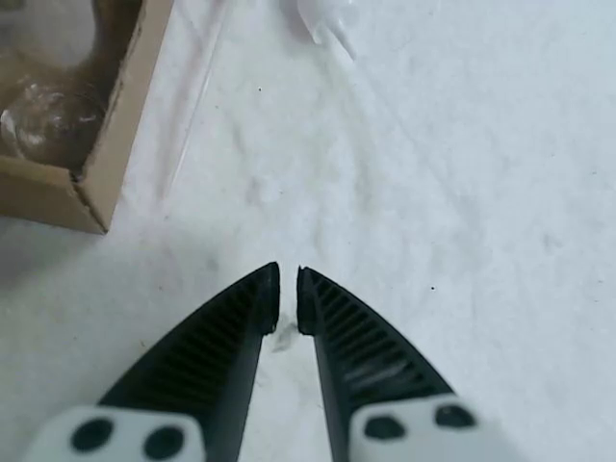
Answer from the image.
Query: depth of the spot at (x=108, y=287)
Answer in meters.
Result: 0.175
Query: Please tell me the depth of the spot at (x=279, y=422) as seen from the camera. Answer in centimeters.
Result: 18.1
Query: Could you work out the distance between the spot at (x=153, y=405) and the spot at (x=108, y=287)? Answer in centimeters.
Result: 10.4
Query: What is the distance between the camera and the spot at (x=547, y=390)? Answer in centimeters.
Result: 22.0
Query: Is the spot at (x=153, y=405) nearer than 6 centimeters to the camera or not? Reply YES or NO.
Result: NO
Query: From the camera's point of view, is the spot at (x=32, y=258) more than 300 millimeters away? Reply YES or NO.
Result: NO
